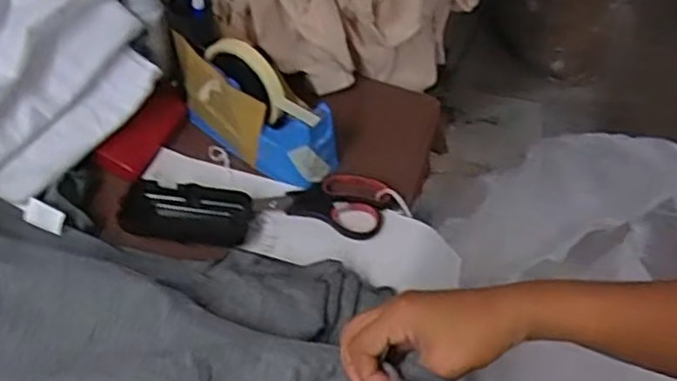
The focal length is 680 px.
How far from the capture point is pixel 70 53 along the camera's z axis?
0.591 meters

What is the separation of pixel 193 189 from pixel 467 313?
0.914 ft

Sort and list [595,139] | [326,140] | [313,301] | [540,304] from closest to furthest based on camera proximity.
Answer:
1. [540,304]
2. [313,301]
3. [326,140]
4. [595,139]

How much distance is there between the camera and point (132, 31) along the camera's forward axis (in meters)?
0.615

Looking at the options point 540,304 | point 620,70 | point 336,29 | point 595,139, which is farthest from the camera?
point 620,70

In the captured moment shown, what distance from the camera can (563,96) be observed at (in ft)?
6.000

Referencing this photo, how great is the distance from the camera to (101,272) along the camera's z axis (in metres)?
0.503

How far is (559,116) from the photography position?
183.2 centimetres

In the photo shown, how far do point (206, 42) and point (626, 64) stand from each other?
1494 millimetres

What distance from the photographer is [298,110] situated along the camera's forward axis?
1.987ft

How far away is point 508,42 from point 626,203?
3.650 feet

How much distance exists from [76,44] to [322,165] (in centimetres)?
24.2

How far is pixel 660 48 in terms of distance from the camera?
1.785 metres

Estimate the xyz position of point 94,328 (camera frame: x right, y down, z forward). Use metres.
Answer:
(-0.170, 0.096, 0.469)

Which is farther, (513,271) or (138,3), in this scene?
(513,271)

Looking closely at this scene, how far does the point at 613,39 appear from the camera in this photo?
1.789 m

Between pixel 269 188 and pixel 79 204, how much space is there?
16.7cm

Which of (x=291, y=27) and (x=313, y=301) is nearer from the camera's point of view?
(x=313, y=301)

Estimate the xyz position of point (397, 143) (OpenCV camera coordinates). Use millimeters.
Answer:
(61, -49, 698)

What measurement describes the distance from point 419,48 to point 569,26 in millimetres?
1164

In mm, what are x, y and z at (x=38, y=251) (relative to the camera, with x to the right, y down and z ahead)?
(-226, 46, 509)

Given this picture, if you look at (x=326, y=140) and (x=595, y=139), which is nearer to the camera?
(x=326, y=140)

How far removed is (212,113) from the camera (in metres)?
0.650
